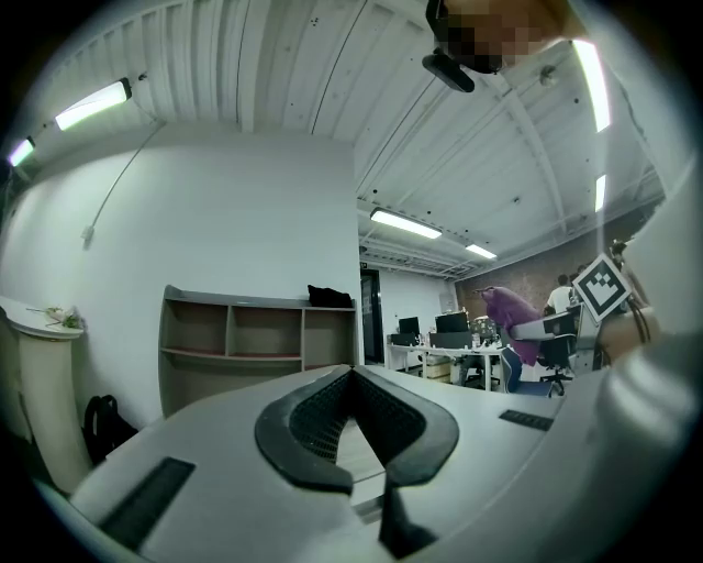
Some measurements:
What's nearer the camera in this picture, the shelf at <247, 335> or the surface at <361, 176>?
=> The shelf at <247, 335>
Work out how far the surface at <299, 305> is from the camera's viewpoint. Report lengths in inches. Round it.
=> 33 in
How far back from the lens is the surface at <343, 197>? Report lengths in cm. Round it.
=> 116 cm
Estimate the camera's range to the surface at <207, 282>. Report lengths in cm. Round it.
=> 68 cm
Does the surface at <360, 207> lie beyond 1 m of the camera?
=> Yes
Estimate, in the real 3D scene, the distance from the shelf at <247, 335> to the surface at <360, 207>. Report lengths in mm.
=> 2113 mm
